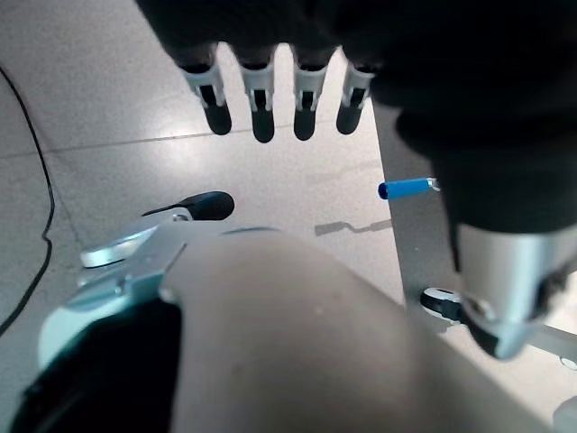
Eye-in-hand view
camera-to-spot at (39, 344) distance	51cm
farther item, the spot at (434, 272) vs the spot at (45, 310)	The spot at (434, 272)
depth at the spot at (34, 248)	52cm
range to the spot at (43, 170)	52cm
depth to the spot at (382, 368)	7cm
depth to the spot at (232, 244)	13cm
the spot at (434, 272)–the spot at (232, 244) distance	80cm
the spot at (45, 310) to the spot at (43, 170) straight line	26cm
